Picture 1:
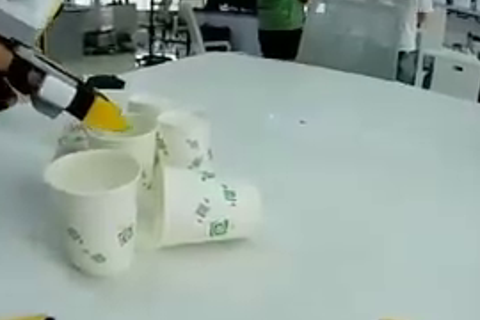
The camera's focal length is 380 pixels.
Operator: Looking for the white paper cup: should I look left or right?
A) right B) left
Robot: B)
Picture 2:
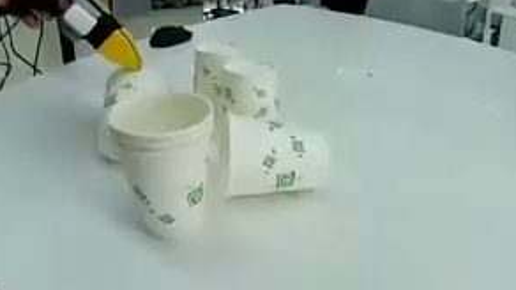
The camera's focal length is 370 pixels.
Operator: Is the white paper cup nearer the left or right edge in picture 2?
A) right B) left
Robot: B)
